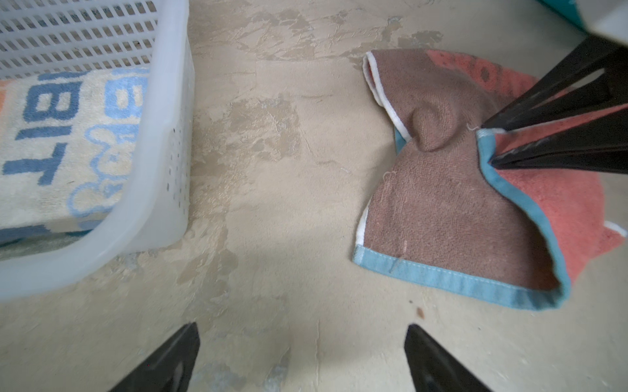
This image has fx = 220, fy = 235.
- the white basket @ (163, 169) from gripper fingertips: 8.4 cm
- fingertips to the folded white lettered towel @ (67, 145) along approach axis: 10.4 cm
- TCP correction for the folded white lettered towel @ (67, 145): left by 17.5 cm; up by 4.0 cm
